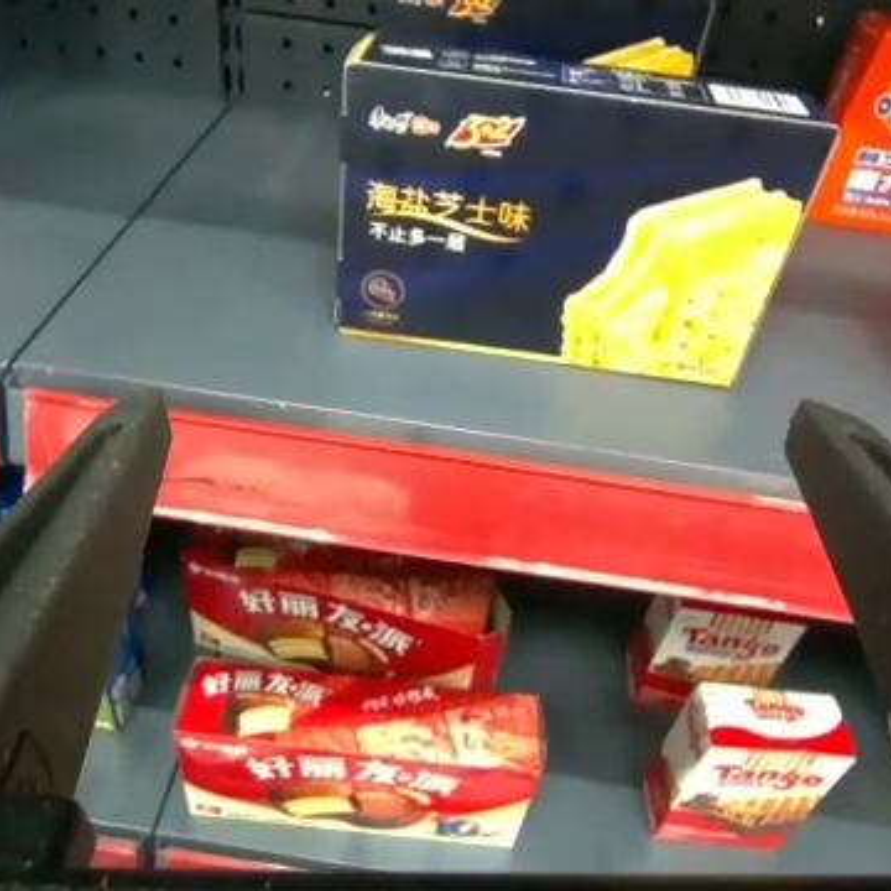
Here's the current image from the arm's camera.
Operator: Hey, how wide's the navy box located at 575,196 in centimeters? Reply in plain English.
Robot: Approximately 11.4 centimeters.
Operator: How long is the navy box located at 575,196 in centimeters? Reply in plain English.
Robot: Somewhere around 17.2 centimeters.
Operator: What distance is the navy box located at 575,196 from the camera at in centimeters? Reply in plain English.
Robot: Depth: 30.0 centimeters.
